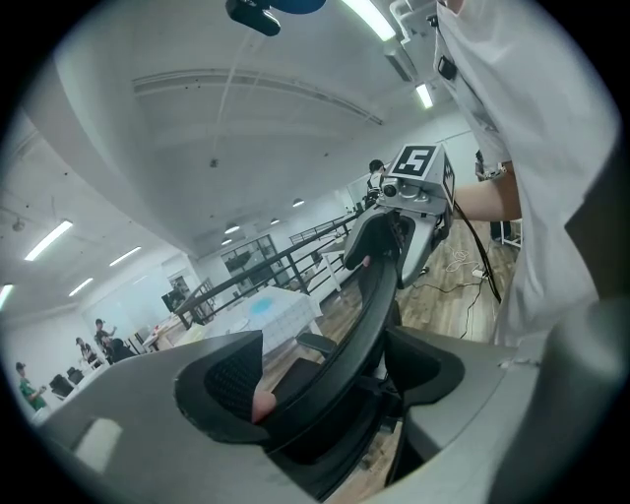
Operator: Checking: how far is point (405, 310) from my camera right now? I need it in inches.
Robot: Approx. 54.7 inches
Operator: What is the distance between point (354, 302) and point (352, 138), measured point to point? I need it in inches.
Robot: Approx. 196.5 inches
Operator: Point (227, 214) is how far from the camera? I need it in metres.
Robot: Approx. 5.021 metres
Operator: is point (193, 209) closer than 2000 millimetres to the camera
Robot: Nope
